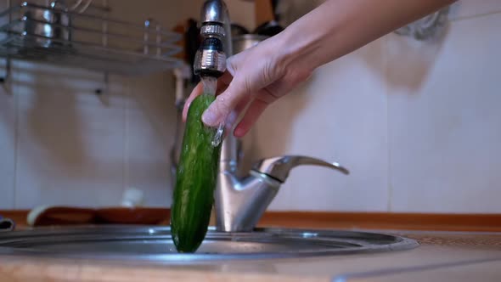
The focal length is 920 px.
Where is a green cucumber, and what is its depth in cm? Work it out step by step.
Pixel: (194, 180)
Opposite edges: (186, 251), (205, 93)
Apparent size = sqrt((205 - 186)**2 + (251 - 93)**2) = 159 px
Physical size ~ 17.7 cm
Distance = focal length * physical size / apparent size = 920 * 17.7 / 159 = 102.4 cm
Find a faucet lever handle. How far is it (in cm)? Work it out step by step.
Pixel: (289, 163)
Opposite edges: (253, 166), (346, 168)
Apparent size = sqrt((346 - 253)**2 + (168 - 166)**2) = 93 px
Physical size ~ 13.8 cm
Distance = focal length * physical size / apparent size = 920 * 13.8 / 93 = 136.5 cm
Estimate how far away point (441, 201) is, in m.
1.476
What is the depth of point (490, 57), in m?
1.426
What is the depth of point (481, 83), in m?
1.431
